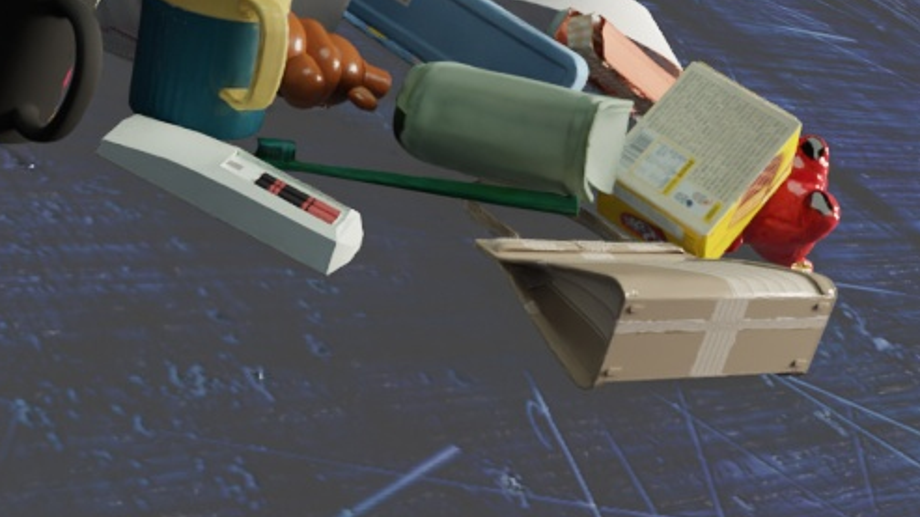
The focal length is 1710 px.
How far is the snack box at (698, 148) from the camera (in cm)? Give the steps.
Edge pixels: (737, 82), (646, 240)
Physical span ~ 11.5 cm
Span in pixels = sqrt((737 - 646)**2 + (240 - 82)**2) = 182 px
Distance = focal length * physical span / span in pixels = 1710 * 11.5 / 182 = 108.0 cm
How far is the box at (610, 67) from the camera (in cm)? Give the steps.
Edge pixels: (557, 26), (665, 94)
Physical span ~ 9.4 cm
Span in pixels = sqrt((665 - 557)**2 + (94 - 26)**2) = 128 px
Distance = focal length * physical span / span in pixels = 1710 * 9.4 / 128 = 125.6 cm
